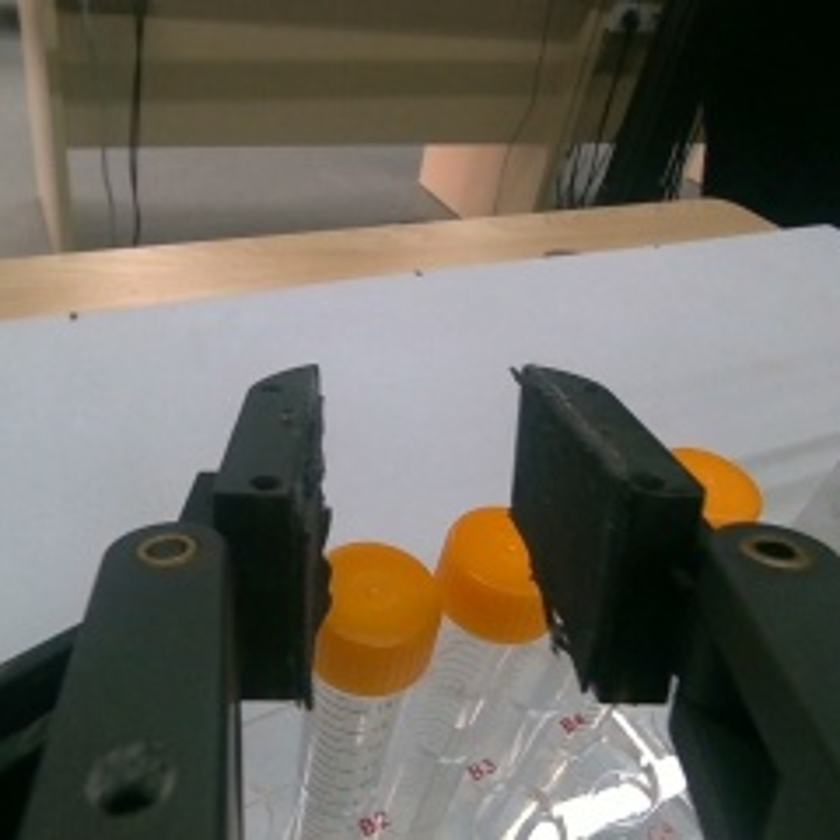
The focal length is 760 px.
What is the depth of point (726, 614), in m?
0.067
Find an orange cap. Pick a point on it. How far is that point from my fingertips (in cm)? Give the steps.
Where the fingertips would meet: pixel (411, 463), depth ≈ 11.2 cm
Orange cap: pixel (376, 635), depth ≈ 9.1 cm
Ahead = object depth - fingertip depth = 9.1 - 11.2 = -2.1 cm
Right of the fingertips ≈ -0.6 cm
Down from the fingertips ≈ 1.9 cm
Straight-line distance = sqrt(ahead^2 + right^2 + down^2) = sqrt((-2.1)^2 + (-0.6)^2 + 1.9^2) = 2.9 cm
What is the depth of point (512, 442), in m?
0.339
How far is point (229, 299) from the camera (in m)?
0.405
